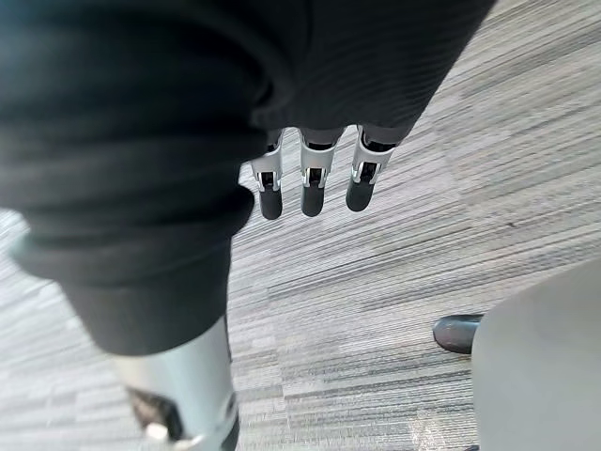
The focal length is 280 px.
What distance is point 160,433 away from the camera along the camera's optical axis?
0.252 feet

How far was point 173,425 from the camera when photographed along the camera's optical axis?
0.250 feet

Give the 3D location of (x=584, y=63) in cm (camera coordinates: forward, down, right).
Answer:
(50.0, -31.8, 53.4)

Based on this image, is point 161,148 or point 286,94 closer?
point 161,148

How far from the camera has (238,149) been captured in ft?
0.200

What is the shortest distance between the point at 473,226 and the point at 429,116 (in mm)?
248

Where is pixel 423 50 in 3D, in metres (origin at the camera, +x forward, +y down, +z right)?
(0.065, -0.043, 0.030)

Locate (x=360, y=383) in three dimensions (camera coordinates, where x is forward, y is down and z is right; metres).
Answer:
(0.566, 0.293, 0.133)

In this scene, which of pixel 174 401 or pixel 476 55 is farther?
pixel 476 55

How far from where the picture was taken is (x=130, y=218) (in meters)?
0.052

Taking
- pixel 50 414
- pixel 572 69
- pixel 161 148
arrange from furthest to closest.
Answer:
pixel 50 414 → pixel 572 69 → pixel 161 148

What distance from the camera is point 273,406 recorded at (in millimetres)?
630

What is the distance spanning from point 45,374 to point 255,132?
1.308 meters

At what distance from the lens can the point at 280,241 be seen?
694 millimetres

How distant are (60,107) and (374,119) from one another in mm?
80

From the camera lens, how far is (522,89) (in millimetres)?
535

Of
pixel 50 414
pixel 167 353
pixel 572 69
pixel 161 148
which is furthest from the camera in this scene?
pixel 50 414

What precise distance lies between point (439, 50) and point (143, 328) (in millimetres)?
94

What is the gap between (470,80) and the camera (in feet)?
1.891

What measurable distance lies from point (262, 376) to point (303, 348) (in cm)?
12.5

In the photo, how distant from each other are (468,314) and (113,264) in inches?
22.80

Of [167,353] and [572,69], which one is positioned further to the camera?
[572,69]

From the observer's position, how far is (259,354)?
0.666 meters
